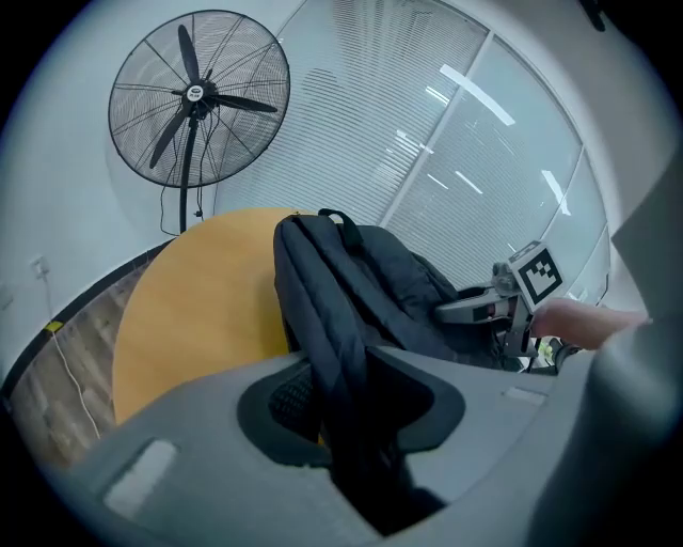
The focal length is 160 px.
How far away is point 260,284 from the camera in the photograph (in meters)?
0.225

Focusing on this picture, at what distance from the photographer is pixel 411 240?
875 mm

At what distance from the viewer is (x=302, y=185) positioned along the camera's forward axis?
2.634ft

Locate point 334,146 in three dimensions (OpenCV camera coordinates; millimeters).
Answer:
(-46, -627, 696)

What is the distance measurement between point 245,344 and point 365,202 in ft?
2.734

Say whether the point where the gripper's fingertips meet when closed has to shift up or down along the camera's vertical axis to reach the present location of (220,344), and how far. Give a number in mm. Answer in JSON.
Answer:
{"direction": "down", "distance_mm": 23}

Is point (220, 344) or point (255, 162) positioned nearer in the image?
point (220, 344)

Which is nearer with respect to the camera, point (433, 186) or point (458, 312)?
point (458, 312)

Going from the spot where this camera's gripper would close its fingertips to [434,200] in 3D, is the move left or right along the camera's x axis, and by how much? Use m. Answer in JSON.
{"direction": "right", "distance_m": 0.478}

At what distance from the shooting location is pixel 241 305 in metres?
0.183

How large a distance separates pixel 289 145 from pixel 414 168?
0.659 m

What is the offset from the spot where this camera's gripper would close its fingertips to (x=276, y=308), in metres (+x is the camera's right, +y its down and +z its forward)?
(-0.098, -0.003, 0.097)

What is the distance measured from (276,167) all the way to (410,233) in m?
0.829

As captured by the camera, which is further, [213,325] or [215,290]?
[215,290]

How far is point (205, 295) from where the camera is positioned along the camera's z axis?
0.164 meters

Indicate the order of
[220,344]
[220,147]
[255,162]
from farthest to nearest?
[255,162] → [220,147] → [220,344]

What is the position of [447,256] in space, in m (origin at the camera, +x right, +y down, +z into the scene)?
(0.632, -0.086, 0.882)

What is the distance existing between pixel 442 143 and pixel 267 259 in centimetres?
95.1

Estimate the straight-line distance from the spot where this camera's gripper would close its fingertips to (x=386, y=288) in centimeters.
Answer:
11.5

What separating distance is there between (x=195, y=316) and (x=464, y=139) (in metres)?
1.163

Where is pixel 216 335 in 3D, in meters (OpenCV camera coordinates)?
(-0.135, 0.069, 0.138)

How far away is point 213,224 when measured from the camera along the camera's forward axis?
0.273 m

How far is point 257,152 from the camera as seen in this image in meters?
0.570

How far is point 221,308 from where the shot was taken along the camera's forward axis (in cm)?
16.5

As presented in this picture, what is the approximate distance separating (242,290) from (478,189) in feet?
3.641

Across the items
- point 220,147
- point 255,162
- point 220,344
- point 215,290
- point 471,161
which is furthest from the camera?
point 255,162

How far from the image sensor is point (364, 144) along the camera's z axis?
2.228 ft
